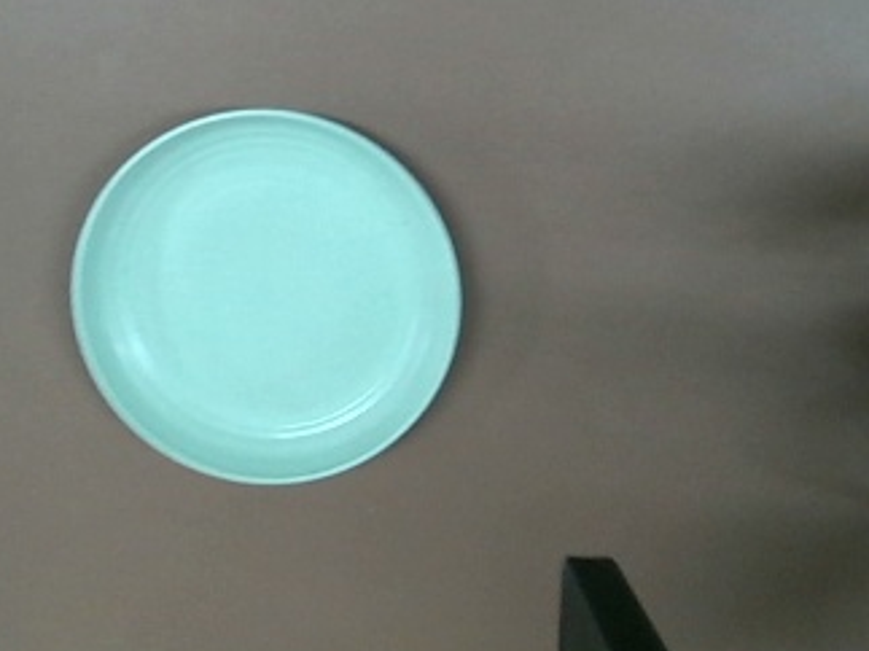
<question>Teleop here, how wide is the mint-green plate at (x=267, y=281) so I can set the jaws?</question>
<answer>Approx. 199 mm</answer>
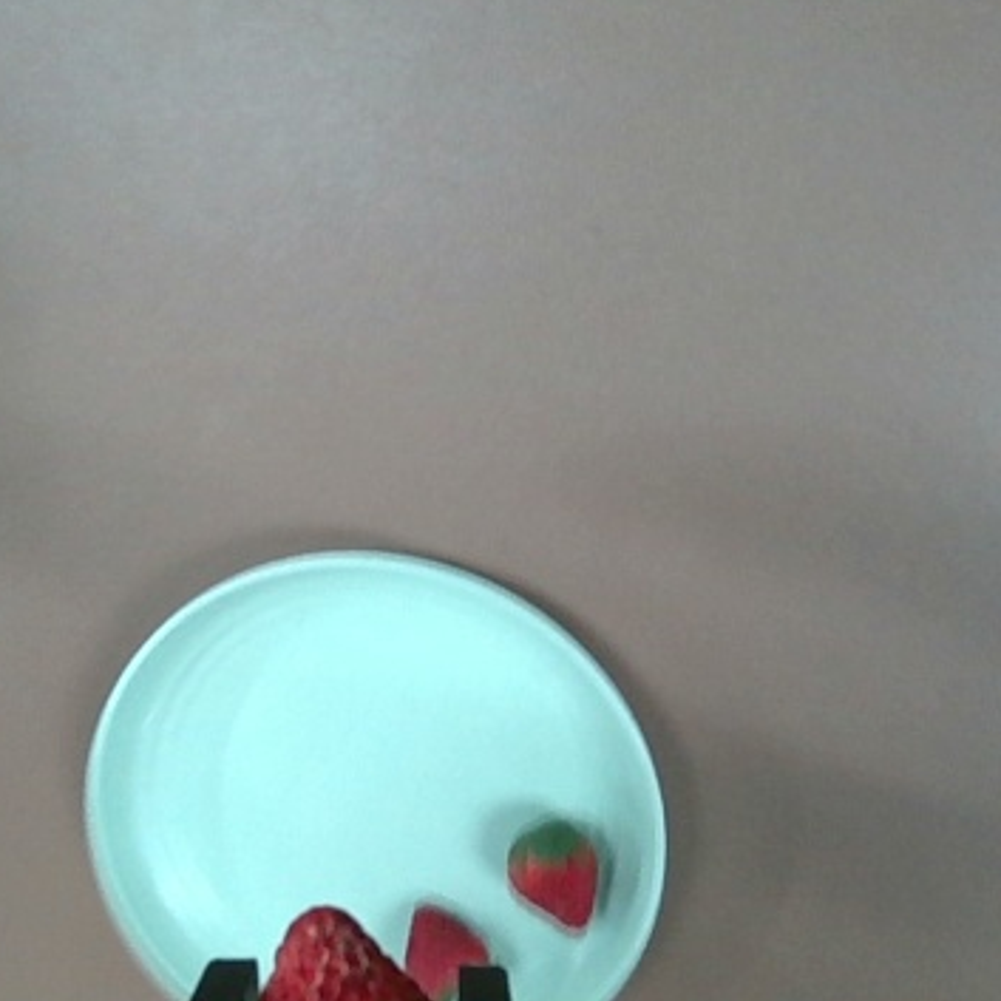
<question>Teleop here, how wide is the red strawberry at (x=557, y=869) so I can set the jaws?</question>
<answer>Approx. 32 mm</answer>
